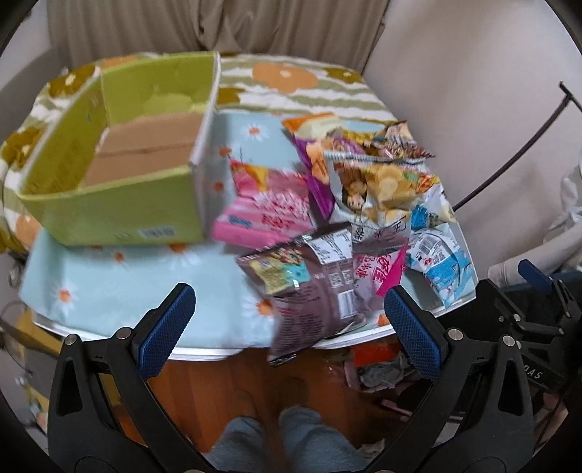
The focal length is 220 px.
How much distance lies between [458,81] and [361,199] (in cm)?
90.8

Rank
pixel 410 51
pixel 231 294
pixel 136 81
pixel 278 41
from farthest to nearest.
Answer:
pixel 278 41
pixel 410 51
pixel 136 81
pixel 231 294

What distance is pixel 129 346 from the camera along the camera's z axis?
0.058 meters

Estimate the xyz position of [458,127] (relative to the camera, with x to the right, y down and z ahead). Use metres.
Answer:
(0.681, -0.387, 0.659)

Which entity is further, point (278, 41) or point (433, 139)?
point (278, 41)

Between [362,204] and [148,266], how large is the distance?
0.257 meters

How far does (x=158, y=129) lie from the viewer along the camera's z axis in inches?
13.19

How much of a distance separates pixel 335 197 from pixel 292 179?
0.054m

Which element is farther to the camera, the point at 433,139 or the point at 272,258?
the point at 433,139

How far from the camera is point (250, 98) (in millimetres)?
729

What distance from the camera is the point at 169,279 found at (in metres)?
0.227

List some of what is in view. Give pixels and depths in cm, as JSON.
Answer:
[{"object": "table", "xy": [108, 313], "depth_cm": 18.4}, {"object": "dark brown snack bag", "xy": [309, 287], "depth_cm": 17.9}, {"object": "green box", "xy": [120, 163], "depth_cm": 28.6}]

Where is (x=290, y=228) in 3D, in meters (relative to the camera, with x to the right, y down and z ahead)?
(0.000, 0.006, 0.245)

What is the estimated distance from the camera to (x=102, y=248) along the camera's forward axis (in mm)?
221

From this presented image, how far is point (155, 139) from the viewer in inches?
12.76

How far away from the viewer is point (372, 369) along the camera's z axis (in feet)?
2.369

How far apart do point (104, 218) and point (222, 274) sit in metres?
0.147

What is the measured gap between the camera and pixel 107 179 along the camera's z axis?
0.873 ft
